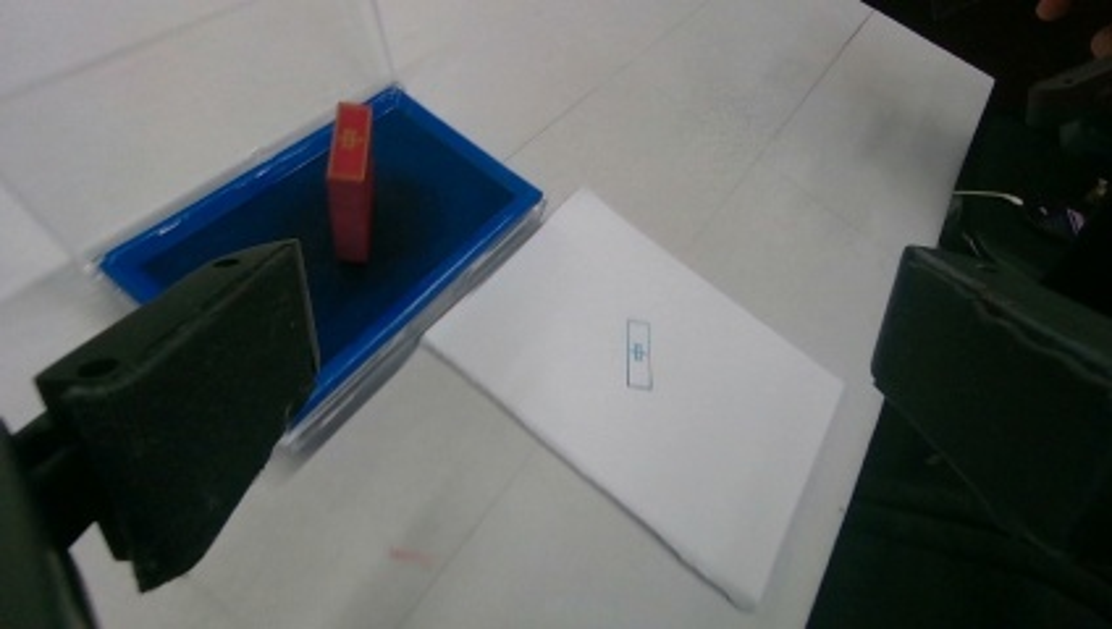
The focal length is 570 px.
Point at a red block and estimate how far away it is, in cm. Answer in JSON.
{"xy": [350, 182], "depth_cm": 16.5}
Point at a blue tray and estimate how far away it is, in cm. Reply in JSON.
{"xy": [517, 197], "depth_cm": 23.3}
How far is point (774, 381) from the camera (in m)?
0.236
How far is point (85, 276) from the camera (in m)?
0.187
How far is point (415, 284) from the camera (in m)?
0.201
